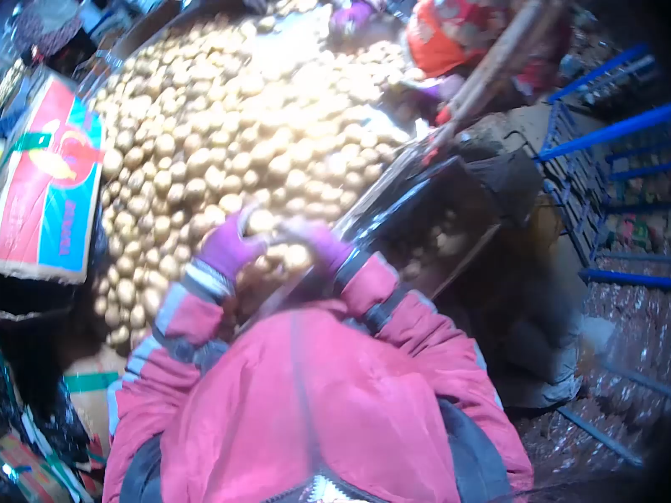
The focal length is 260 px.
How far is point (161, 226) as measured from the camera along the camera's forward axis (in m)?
0.433

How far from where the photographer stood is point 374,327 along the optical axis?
365 mm

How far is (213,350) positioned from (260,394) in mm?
170

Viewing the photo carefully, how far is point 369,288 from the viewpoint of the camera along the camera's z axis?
39.7 centimetres

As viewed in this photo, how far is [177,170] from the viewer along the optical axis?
1.453 ft

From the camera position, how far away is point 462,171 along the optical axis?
790mm

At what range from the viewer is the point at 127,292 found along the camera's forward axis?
392mm

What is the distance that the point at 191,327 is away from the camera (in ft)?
0.964

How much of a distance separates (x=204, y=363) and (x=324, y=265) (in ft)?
0.786

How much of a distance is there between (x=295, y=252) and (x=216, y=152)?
11.52 inches

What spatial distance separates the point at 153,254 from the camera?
44.2 cm

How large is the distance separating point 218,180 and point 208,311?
11.57 inches

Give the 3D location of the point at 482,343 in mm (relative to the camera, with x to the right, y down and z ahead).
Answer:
(1970, 1189, 2865)

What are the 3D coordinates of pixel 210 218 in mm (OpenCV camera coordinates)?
(-259, -70, 488)

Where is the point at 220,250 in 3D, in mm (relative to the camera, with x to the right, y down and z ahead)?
(-161, -1, 338)

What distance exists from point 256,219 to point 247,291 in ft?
0.669

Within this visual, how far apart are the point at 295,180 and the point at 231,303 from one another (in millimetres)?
306

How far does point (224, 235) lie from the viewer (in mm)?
344
